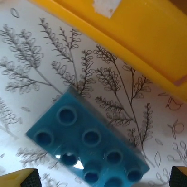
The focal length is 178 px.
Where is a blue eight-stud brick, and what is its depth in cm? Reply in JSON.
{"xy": [86, 152], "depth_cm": 9.2}
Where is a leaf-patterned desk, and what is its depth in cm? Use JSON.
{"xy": [2, 67], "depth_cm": 9.5}
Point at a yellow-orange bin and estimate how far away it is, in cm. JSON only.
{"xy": [160, 41], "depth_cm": 6.1}
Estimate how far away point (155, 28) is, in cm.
5.9
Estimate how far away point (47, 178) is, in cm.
11.8
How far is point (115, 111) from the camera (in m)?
0.108
